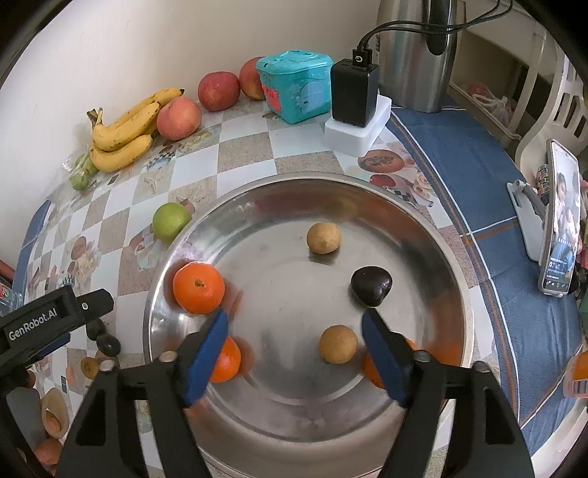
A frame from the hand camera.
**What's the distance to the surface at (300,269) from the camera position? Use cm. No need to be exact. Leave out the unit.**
18

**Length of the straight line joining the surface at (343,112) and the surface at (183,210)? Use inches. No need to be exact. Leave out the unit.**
7

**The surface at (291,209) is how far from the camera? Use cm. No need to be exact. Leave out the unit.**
19

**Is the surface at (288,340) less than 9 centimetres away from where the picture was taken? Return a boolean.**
False

